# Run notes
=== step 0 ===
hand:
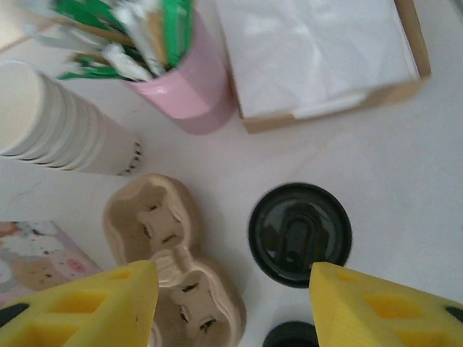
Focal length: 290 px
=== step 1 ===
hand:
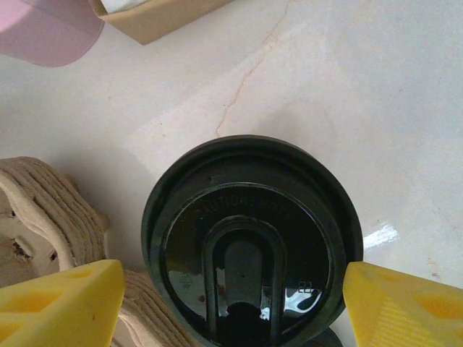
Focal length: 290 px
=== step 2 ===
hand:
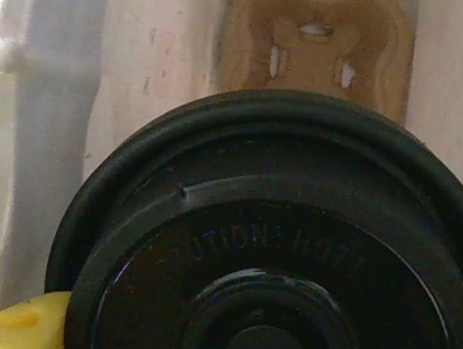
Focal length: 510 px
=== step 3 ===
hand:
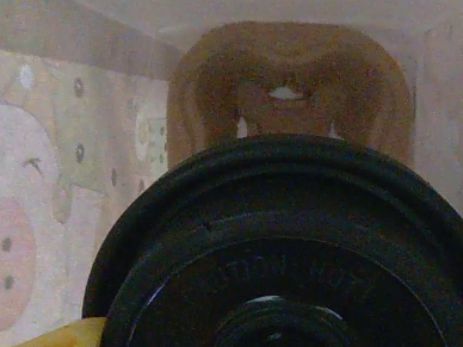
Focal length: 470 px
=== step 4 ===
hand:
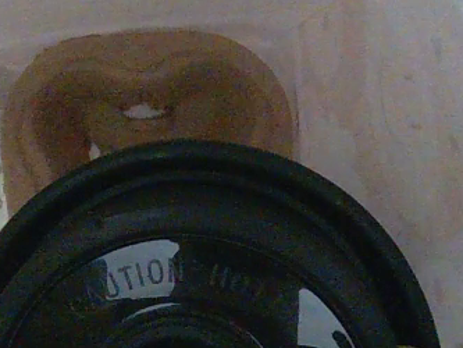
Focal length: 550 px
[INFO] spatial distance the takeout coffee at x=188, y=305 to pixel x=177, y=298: 0.2 centimetres.
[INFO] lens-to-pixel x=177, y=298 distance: 8.1 centimetres.
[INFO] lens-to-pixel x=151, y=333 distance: 7.9 centimetres.
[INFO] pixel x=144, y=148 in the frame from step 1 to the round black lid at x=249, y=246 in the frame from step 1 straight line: 15.8 centimetres.
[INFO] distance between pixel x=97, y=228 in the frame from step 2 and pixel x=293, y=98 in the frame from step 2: 4.3 centimetres.
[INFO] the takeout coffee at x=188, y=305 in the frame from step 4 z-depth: 8.1 centimetres.
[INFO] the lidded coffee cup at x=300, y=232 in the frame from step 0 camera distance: 23.4 centimetres.
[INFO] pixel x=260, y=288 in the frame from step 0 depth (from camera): 35.1 centimetres.
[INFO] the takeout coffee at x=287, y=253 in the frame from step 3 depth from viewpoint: 7.4 centimetres.
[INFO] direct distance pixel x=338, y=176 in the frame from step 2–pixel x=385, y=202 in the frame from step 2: 0.8 centimetres.
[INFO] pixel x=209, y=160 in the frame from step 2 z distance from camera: 8.6 centimetres.
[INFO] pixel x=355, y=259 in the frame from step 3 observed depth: 7.2 centimetres.
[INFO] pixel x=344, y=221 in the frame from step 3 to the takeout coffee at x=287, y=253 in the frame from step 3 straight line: 1.0 centimetres.
